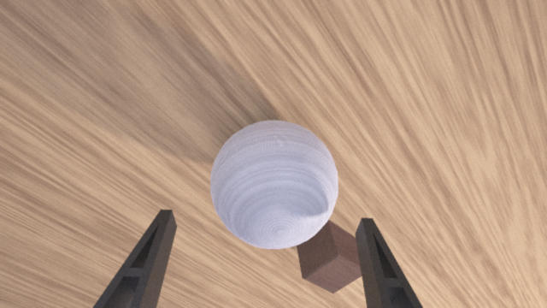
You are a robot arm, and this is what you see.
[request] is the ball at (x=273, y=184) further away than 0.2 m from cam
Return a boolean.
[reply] false
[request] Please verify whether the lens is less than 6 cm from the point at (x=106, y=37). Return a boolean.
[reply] false
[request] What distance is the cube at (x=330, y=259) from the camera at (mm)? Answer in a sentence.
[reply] From the lens, the cube at (x=330, y=259) is about 181 mm away.
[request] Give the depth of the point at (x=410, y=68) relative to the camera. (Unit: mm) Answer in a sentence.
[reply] Seen from the camera, the point at (x=410, y=68) lies at a depth of 147 mm.
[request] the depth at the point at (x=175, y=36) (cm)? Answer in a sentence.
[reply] Seen from the camera, the point at (x=175, y=36) lies at a depth of 13.1 cm.
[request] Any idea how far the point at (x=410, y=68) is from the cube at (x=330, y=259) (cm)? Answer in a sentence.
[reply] In the real scene, the point at (x=410, y=68) and the cube at (x=330, y=259) are separated by 11.0 cm, point to point.
